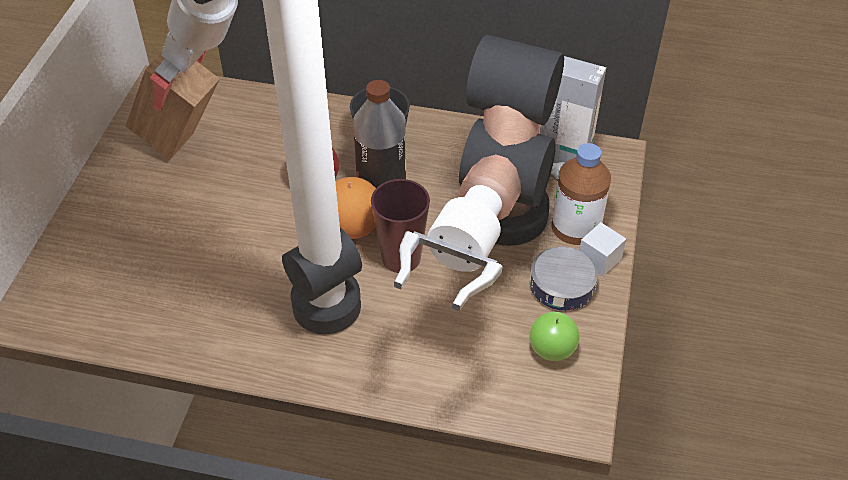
[request] Distance, the surface at column 325, row 287 to the bottle seen at column 580, row 195 (m)? Roughly is fine. Format: JSON
[reply] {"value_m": 0.3}
[request] Need the closer of the surface at column 769, row 134 and the bottle seen at column 580, row 195 to the camera. Format: JSON
[reply] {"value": "bottle seen at column 580, row 195"}
[request] Let me know the depth of the surface at column 171, row 73. I need it in m. Roughly is fine. Format: JSON
[reply] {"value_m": 1.2}
[request] Which is farther from the spot the photo was taken from, the surface at column 283, row 98 or the surface at column 325, row 287? Format: JSON
[reply] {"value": "surface at column 325, row 287"}
[request] Seen from the camera, which is farther off, the block seen at column 603, row 247 or the surface at column 471, row 260? Format: JSON
[reply] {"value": "block seen at column 603, row 247"}
